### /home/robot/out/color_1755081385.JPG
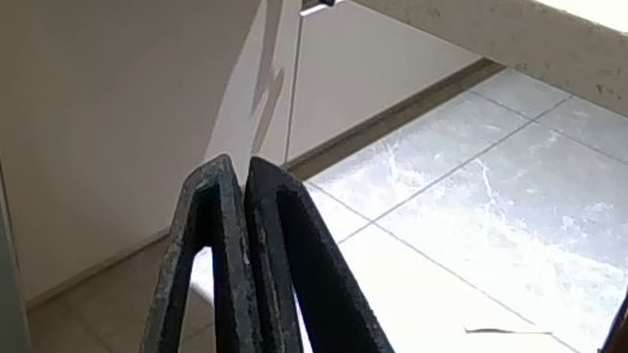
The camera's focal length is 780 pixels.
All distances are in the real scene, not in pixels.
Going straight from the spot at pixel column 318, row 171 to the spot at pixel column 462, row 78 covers two feet.
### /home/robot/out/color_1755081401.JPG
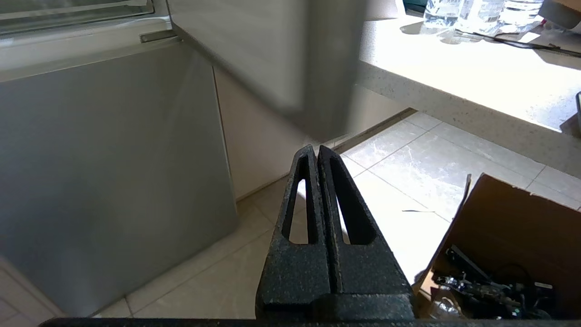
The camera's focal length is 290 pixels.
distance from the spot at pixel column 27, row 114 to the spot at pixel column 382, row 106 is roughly six feet
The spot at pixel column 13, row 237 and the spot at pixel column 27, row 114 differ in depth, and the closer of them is the spot at pixel column 27, row 114.
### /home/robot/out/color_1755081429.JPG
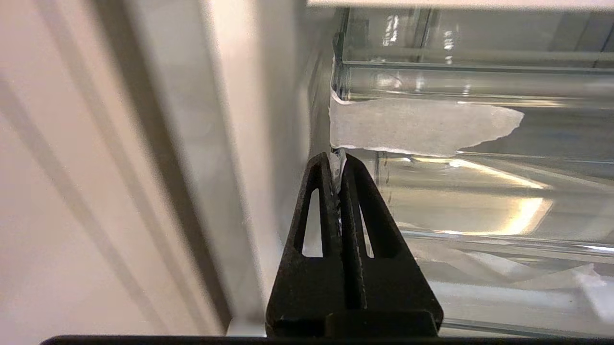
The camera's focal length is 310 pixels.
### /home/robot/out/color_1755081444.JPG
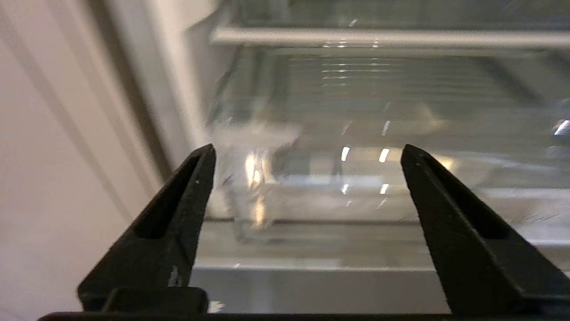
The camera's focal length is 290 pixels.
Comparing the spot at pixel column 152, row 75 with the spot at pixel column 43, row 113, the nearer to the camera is the spot at pixel column 152, row 75.
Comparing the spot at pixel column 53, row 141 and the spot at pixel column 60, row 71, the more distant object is the spot at pixel column 53, row 141.
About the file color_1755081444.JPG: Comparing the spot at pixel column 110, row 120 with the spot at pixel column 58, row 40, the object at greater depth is the spot at pixel column 110, row 120.
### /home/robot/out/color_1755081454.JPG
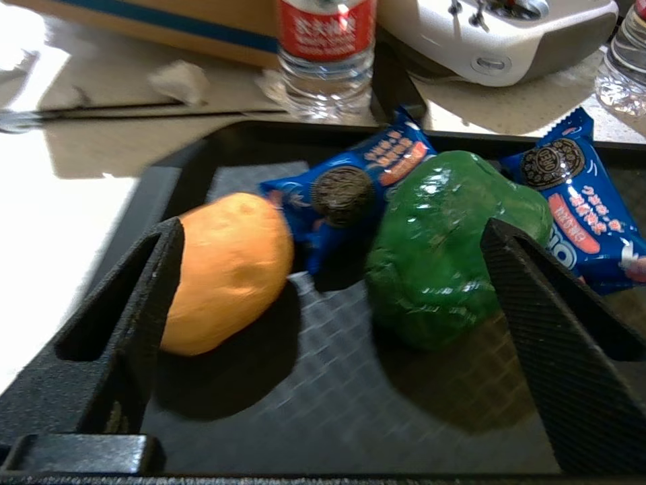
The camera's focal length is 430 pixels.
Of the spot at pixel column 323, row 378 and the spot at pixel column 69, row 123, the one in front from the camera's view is the spot at pixel column 323, row 378.
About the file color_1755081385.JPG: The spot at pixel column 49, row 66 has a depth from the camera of four feet.
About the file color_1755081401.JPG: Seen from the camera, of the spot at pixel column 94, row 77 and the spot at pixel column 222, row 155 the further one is the spot at pixel column 222, row 155.
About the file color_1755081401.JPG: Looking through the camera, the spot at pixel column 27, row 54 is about two feet away.
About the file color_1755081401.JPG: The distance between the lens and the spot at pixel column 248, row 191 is five feet.
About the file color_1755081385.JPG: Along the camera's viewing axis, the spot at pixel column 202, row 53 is five feet out.
